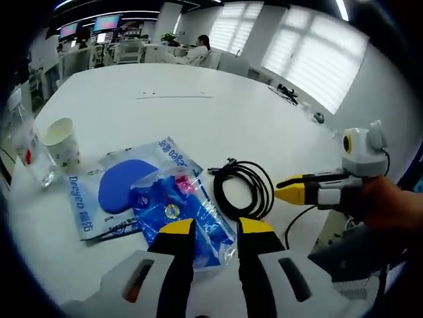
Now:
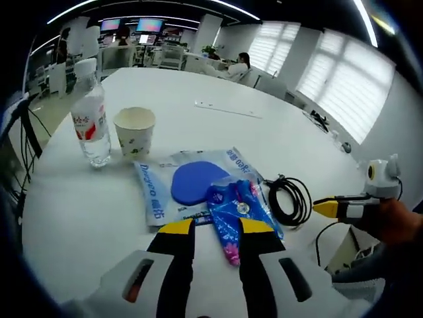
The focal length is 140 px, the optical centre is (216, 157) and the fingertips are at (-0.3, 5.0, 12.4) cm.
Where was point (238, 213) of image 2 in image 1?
[167, 218]
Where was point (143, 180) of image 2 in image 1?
[70, 194]
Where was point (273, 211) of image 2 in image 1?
[221, 207]
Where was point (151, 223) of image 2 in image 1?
[81, 237]
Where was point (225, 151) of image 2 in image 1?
[158, 142]
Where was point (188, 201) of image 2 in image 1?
[114, 208]
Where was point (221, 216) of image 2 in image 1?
[149, 222]
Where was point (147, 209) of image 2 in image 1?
[76, 223]
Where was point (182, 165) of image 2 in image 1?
[108, 169]
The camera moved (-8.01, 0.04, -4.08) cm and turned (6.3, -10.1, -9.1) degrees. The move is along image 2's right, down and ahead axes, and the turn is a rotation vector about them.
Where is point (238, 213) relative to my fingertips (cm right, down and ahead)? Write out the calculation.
In image 1: (167, 218)
Lens distortion: too large to triangulate
Depth by eye ≈ 19.6 cm
Right of the camera ≈ 3.4 cm
Down from the camera ≈ 8.3 cm
Offset = (right, down, depth) − fingertips = (3.4, 8.3, 19.6) − (-0.3, 5.0, 12.4) = (3.7, 3.3, 7.2) cm
Between the fingers? no
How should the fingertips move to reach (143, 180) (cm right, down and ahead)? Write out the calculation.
In image 1: (70, 194)
Lens distortion: too large to triangulate
Depth by eye ≈ 17.5 cm
Right of the camera ≈ -10.2 cm
Down from the camera ≈ 3.2 cm
Offset = (right, down, depth) − fingertips = (-10.2, 3.2, 17.5) − (-0.3, 5.0, 12.4) = (-9.9, -1.8, 5.1) cm
Between the fingers? no
